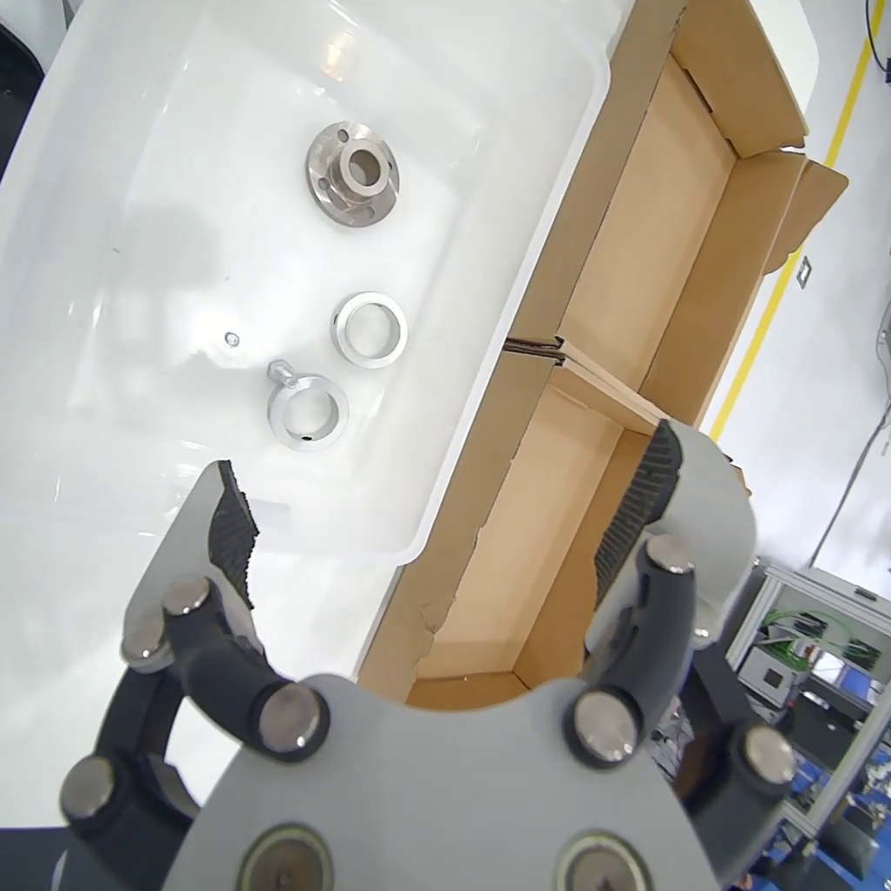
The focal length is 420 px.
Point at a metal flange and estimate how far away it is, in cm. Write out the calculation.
Location: (353, 173)
Edge pixels: (310, 188), (394, 160)
Span in the image = sqrt((394 - 310)^2 + (188 - 160)^2) = 89 px
Real span: about 5.2 cm
Depth = focal length * real span / span in the image = 420 * 5.2 / 89 = 24.5 cm
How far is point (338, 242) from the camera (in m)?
0.257
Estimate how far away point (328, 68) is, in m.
0.227
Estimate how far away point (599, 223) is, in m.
0.273
